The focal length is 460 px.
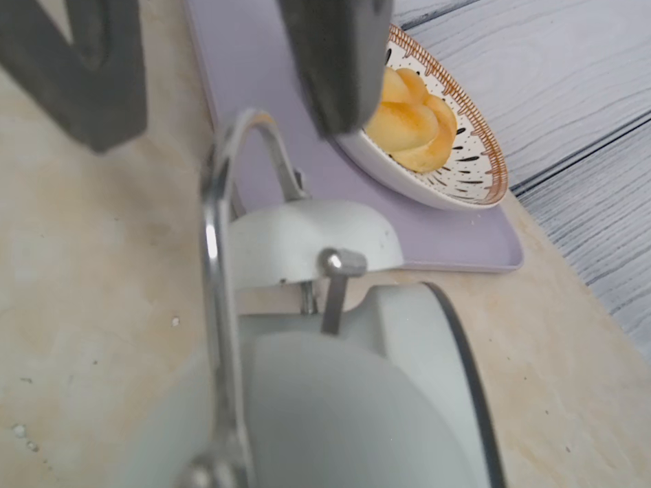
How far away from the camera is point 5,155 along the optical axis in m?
0.17

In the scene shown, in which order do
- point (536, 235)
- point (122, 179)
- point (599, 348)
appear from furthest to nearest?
point (536, 235) > point (599, 348) > point (122, 179)

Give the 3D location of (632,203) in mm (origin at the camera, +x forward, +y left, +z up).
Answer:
(453, -296, 37)

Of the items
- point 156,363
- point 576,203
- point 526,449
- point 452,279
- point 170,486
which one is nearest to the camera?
point 170,486

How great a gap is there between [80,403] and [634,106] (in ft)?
1.74

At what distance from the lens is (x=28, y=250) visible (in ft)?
0.54

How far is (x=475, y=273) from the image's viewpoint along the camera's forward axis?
0.32 meters

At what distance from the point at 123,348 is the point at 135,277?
0.03 meters

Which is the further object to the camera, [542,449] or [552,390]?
[552,390]

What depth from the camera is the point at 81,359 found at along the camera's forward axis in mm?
157

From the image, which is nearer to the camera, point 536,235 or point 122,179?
point 122,179

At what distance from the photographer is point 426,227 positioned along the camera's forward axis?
30.9 centimetres

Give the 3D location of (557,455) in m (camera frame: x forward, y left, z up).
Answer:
(0.278, -0.134, -0.113)

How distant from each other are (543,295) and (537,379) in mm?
81

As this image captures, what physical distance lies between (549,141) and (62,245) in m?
0.44

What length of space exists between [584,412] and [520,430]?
0.254ft

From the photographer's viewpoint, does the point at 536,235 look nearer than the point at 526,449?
No

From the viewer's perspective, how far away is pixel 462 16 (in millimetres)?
469

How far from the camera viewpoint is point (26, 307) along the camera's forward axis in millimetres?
155

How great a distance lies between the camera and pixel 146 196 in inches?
7.91

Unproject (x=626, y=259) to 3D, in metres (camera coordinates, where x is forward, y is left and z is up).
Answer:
(0.447, -0.286, -0.012)

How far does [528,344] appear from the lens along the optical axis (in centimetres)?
31.7
